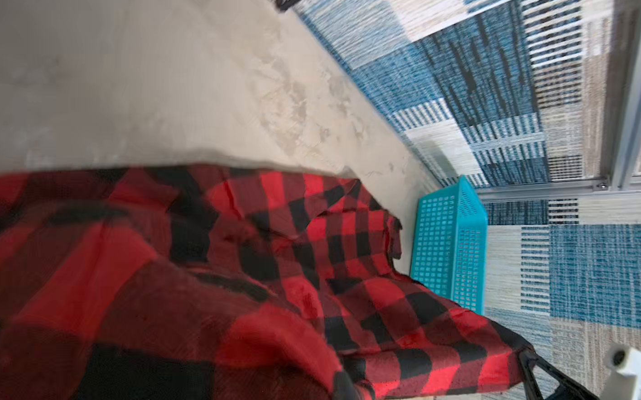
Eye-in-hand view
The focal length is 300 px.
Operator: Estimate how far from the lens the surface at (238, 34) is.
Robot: 35.9cm
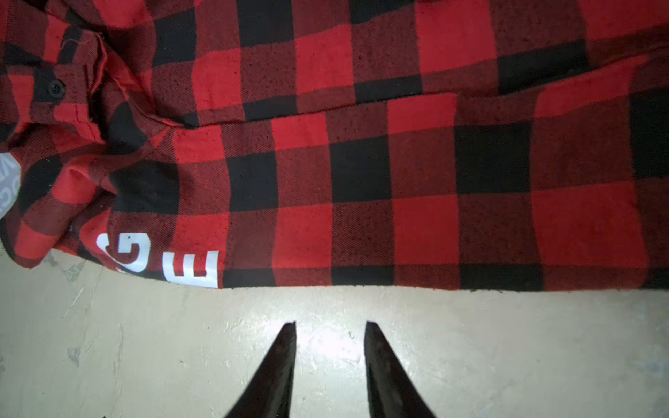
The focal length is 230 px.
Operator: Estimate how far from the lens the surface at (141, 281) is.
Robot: 19.9cm
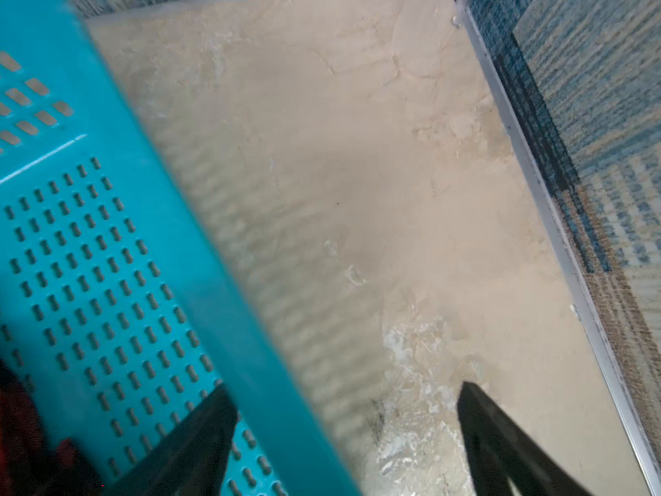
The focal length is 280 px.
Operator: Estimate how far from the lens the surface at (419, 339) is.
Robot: 16.5cm
